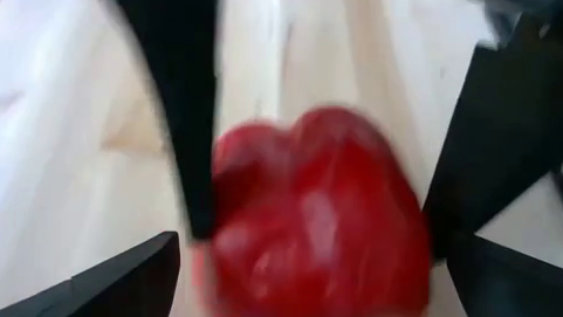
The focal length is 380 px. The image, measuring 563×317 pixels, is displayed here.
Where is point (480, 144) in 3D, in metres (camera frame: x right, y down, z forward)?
(0.058, -0.004, 0.110)

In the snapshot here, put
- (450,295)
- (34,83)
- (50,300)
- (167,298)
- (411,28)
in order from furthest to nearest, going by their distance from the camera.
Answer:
1. (411,28)
2. (34,83)
3. (450,295)
4. (167,298)
5. (50,300)

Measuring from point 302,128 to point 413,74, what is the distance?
0.448 feet

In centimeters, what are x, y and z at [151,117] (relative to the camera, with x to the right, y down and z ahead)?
(-6.9, -2.1, 20.2)

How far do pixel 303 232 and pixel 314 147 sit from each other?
0.026m

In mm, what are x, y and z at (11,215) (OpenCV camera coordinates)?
(-123, 26, 169)

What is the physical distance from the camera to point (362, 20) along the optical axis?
252 mm

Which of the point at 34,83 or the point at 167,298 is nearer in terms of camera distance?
the point at 167,298

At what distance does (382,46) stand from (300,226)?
6.85 inches

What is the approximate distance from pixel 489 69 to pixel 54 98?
207 millimetres

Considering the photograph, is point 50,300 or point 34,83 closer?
point 50,300

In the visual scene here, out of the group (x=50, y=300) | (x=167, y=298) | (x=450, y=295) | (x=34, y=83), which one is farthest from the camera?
(x=34, y=83)

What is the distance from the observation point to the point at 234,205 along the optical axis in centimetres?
10.9

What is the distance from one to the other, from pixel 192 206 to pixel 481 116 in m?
0.086

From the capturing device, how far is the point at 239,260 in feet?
0.341

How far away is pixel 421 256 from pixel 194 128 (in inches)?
2.77

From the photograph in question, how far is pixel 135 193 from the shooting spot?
17.8 cm

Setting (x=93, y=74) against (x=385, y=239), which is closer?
(x=385, y=239)

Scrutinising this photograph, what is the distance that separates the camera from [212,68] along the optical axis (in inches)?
3.34

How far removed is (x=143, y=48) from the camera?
0.077 metres

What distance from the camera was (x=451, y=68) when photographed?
0.759ft

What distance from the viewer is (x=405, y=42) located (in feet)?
0.795

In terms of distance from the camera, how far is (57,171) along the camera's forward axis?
0.182 metres
